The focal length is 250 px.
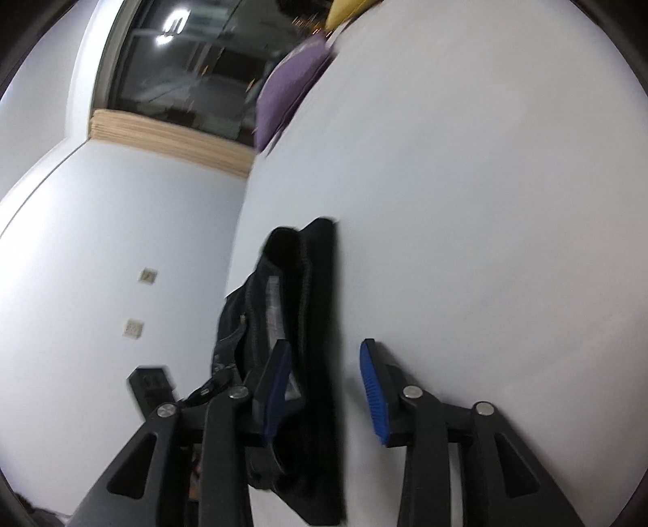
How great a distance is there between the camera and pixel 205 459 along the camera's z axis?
0.047 meters

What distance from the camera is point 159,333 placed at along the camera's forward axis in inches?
42.17

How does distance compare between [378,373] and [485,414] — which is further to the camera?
[378,373]

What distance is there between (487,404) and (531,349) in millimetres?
24

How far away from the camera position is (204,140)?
1.788 meters

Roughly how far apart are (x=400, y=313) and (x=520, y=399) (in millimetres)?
70

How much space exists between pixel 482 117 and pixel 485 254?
7.8 cm

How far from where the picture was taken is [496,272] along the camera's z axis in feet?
0.248

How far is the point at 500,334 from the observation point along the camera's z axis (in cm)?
6.9

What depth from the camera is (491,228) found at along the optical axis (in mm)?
81

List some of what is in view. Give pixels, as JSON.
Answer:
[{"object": "pants", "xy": [312, 292]}]

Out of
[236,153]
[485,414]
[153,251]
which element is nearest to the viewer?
[485,414]

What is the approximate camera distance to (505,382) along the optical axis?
0.200 ft

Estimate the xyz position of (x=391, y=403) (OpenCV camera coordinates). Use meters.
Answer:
(0.023, 0.040, 0.073)

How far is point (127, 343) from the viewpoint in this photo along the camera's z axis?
93.4 centimetres

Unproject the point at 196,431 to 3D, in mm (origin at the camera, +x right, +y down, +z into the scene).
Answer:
(-42, 50, 64)

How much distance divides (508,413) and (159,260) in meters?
1.630

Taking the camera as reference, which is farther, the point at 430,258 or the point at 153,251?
the point at 153,251
